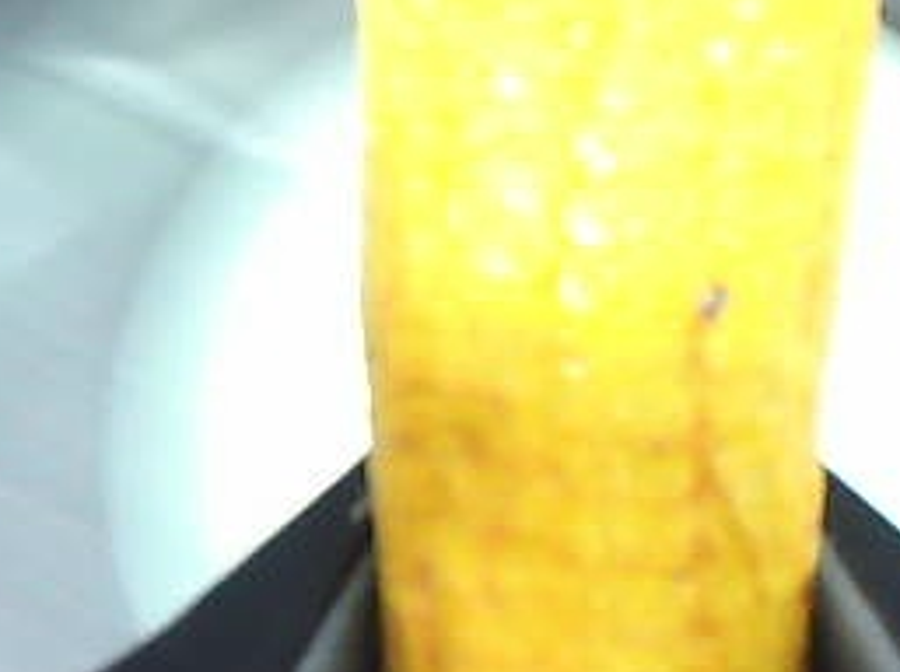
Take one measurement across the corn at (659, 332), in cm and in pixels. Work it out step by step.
True size: about 3.0 cm
Edges: (364, 315), (826, 343)
Size in the image = sqrt((826 - 364)^2 + (343 - 315)^2) = 463 px
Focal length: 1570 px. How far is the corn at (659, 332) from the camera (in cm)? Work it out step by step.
Distance = focal length * true size / size in the image = 1570 * 3.0 / 463 = 10.2 cm
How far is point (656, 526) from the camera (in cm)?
9.6
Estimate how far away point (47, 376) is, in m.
0.34
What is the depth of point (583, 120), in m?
0.09
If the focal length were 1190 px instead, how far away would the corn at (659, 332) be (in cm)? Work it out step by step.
Distance = focal length * true size / size in the image = 1190 * 3.0 / 463 = 7.7 cm
